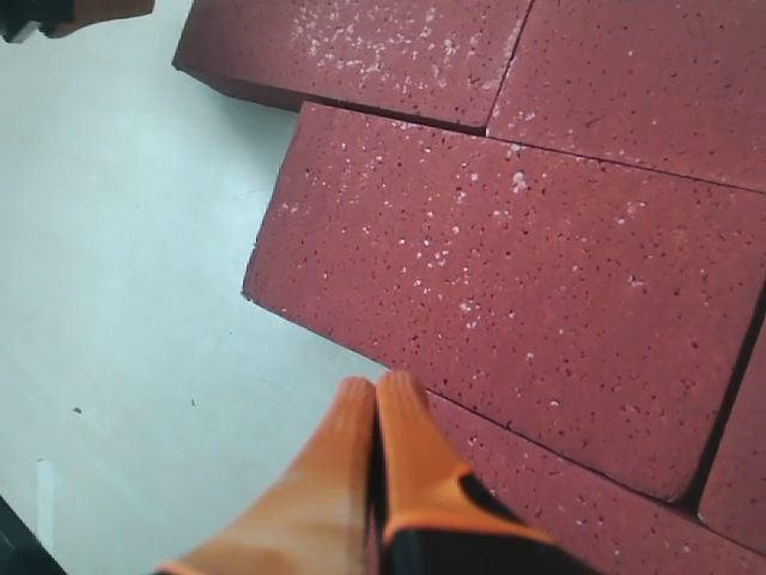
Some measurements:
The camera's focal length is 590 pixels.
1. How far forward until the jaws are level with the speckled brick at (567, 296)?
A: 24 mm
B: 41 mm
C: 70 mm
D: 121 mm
D
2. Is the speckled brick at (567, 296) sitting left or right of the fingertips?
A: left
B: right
B
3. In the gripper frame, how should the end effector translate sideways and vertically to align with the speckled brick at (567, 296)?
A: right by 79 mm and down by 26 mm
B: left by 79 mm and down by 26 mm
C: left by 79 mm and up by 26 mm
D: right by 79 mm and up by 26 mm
A
